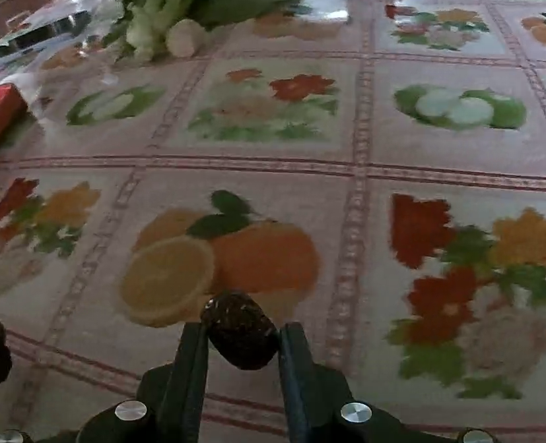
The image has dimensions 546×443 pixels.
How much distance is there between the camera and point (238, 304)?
0.413 ft

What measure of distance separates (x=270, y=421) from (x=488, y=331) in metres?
0.087

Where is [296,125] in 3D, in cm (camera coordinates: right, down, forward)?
(1.4, -5.4, 22.6)

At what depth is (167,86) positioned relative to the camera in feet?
0.905

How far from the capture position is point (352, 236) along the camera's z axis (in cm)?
17.2

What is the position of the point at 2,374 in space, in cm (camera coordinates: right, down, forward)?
(-10.3, 5.9, 12.3)

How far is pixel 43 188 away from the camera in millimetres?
227

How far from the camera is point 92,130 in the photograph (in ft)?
0.845

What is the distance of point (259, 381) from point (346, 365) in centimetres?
3.2

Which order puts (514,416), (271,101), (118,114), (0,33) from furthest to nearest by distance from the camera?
(0,33) → (118,114) → (271,101) → (514,416)

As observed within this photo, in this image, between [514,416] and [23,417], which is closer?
[514,416]

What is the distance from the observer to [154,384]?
0.088 metres

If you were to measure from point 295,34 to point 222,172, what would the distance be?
0.537ft

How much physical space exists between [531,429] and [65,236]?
23.1cm

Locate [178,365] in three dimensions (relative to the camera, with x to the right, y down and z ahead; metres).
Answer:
(-0.022, 0.035, 0.092)

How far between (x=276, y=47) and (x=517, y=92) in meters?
0.178

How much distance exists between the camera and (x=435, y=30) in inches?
11.18

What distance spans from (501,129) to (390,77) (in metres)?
0.082

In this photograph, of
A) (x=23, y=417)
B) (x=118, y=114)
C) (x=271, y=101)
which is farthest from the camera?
(x=118, y=114)

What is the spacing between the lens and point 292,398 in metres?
0.087

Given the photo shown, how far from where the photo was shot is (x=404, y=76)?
0.247m

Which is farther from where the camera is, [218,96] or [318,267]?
[218,96]
